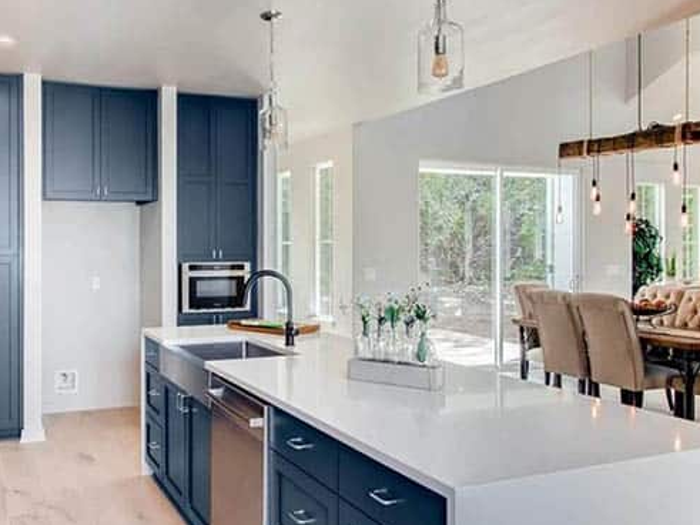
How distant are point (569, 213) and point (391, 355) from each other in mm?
5972

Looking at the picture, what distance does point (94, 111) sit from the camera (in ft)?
16.6

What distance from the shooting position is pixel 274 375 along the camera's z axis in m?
2.55

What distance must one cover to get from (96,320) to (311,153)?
2.79 m

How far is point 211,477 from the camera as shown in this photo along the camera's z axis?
113 inches

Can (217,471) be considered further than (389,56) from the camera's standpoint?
No

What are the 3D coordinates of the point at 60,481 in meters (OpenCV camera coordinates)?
(-1.71, 1.30, 3.91)

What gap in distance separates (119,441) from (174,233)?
1610mm

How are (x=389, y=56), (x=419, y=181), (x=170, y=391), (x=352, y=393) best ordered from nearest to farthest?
(x=352, y=393) → (x=170, y=391) → (x=389, y=56) → (x=419, y=181)

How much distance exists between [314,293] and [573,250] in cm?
294

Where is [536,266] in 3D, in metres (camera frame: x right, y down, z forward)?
(2.01, 0.03, 7.82)

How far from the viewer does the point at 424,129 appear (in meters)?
6.73

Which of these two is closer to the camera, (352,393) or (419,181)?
(352,393)

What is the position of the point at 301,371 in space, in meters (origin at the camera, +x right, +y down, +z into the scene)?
(-0.19, 0.42, 2.64)

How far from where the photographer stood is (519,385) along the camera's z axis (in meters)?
2.42

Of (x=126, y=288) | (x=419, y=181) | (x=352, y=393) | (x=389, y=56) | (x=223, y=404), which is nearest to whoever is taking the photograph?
(x=352, y=393)

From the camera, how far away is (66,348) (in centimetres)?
552

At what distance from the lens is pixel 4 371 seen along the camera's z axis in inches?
183

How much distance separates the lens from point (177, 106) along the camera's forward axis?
530 cm

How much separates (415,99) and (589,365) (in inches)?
95.6

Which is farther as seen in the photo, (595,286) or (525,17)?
(595,286)

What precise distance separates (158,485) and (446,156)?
4319mm

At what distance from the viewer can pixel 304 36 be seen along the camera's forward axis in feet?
13.2
